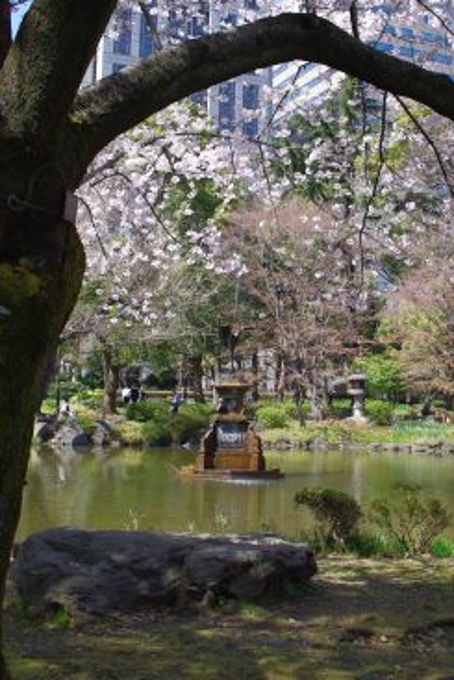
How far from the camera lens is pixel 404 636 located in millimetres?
5817

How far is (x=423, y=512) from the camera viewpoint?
9.10 metres

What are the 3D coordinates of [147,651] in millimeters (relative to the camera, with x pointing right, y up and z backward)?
(-454, -1767, -5424)

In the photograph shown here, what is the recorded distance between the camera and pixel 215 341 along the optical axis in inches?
1261

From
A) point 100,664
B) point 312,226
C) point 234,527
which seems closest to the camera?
point 100,664

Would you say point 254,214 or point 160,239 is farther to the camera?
point 254,214

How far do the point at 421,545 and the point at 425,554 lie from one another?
0.12 meters

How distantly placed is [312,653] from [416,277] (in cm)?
2178

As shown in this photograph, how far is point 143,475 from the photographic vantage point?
17.7 meters

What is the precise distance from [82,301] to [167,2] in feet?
43.6

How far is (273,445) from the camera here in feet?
79.8

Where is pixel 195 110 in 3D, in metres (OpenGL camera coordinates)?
(-0.41, 3.02, -11.91)

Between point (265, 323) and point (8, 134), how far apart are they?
25.6 metres

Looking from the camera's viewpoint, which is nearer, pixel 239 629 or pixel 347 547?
pixel 239 629

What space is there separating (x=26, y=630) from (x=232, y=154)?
19.6 feet

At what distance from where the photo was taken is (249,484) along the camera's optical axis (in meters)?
16.4

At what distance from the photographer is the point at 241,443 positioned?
1819cm

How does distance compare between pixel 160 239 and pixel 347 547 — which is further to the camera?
pixel 160 239

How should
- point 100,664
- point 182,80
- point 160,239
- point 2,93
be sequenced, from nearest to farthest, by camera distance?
point 2,93 < point 182,80 < point 100,664 < point 160,239

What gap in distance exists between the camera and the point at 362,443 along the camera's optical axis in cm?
2466

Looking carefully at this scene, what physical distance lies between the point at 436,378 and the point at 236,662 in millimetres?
22389

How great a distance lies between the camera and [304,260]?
26.4 m

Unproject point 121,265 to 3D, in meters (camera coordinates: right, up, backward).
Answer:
(-2.32, 1.64, -20.18)
